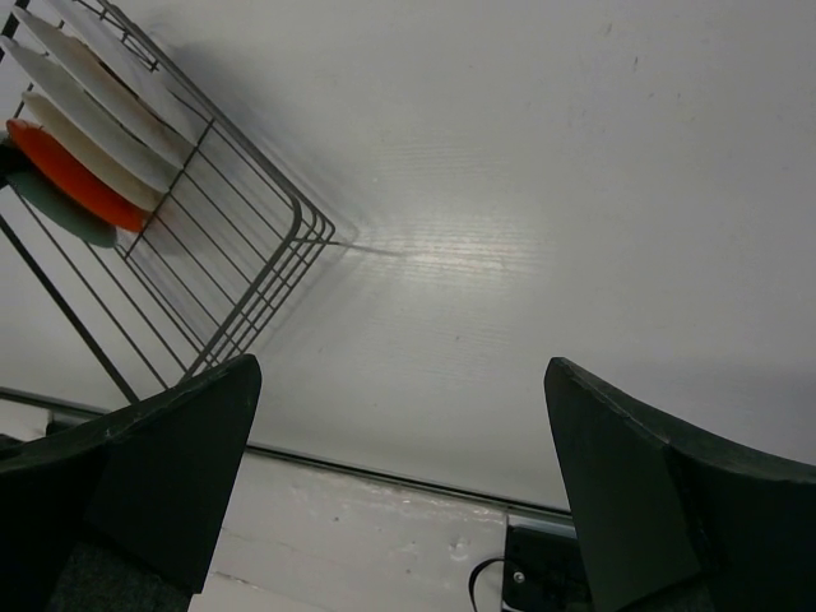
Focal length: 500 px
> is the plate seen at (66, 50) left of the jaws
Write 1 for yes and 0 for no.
1
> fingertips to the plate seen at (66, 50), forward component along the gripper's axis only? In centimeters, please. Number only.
32.7
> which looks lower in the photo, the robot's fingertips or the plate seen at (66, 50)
the robot's fingertips
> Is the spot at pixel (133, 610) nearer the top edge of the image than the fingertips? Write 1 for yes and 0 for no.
0
